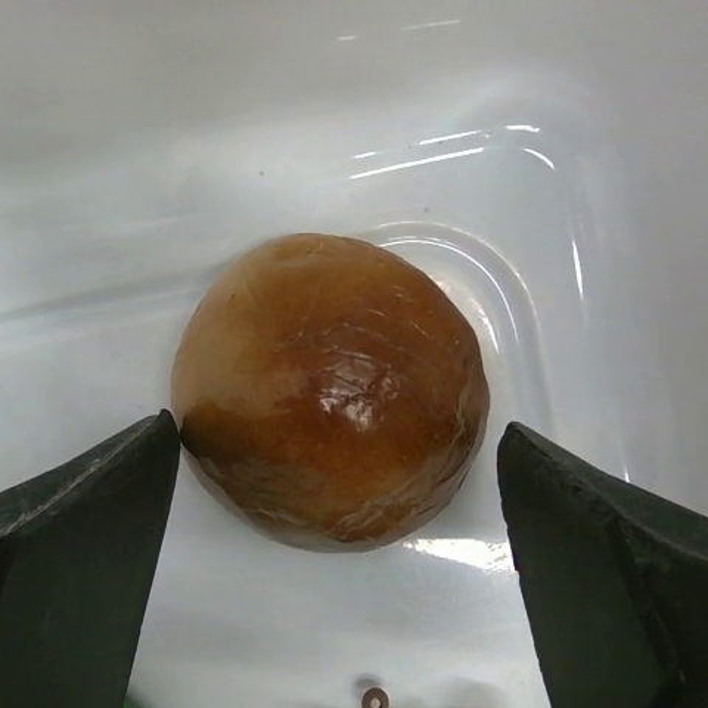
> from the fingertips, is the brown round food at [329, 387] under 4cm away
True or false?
True.
